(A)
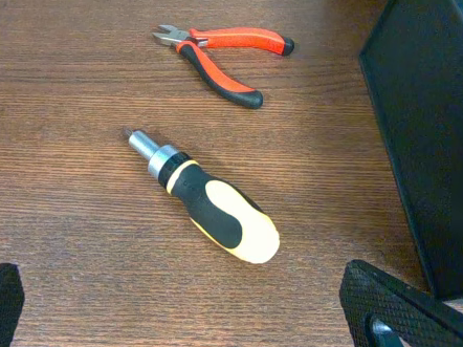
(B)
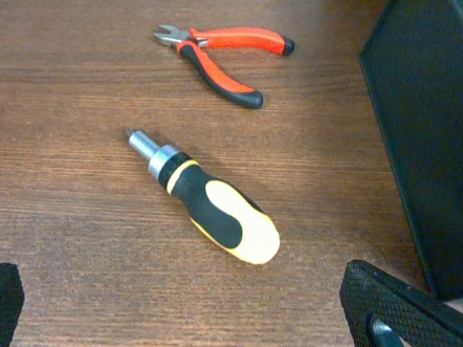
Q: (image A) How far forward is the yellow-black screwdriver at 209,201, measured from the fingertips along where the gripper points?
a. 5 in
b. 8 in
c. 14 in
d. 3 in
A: d
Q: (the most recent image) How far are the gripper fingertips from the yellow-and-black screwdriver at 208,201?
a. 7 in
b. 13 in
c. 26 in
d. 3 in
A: d
